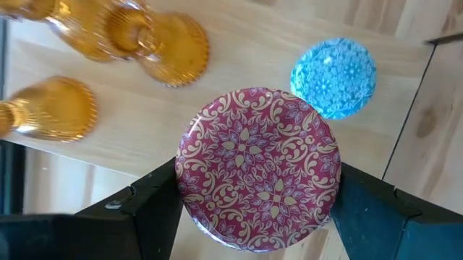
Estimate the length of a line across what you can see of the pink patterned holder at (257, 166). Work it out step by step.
True span ≈ 5.6 cm
Edge pixels: (181, 194), (336, 145)
Span in the image = √((336 − 181)² + (194 − 145)²) = 163 px
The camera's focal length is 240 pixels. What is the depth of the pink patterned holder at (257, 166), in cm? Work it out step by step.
Distance from the camera = focal length × true span / span in the image = 240 × 5.6 / 163 = 8.2 cm
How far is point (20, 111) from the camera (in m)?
0.178
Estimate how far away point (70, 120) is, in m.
0.204
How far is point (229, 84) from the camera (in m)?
0.217
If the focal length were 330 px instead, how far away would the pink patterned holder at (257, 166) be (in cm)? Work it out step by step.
Distance from the camera = focal length × true span / span in the image = 330 × 5.6 / 163 = 11.3 cm
